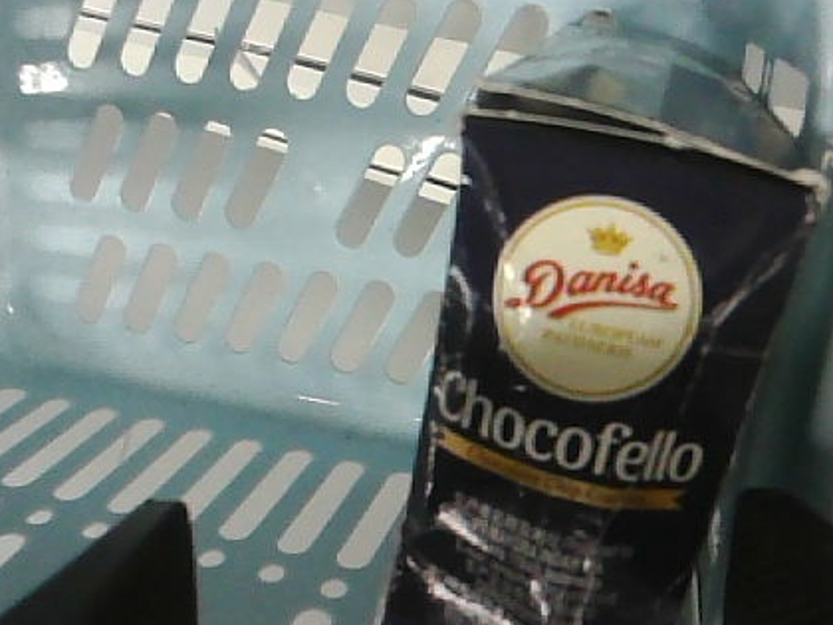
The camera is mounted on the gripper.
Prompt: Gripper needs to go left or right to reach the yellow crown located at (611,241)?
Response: Right.

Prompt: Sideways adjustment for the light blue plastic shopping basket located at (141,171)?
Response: 9.4 cm left.

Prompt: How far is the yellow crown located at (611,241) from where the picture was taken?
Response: 10.8 cm.

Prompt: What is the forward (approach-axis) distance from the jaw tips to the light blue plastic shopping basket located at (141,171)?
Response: 19.9 cm.

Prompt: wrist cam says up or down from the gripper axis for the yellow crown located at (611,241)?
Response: Up.

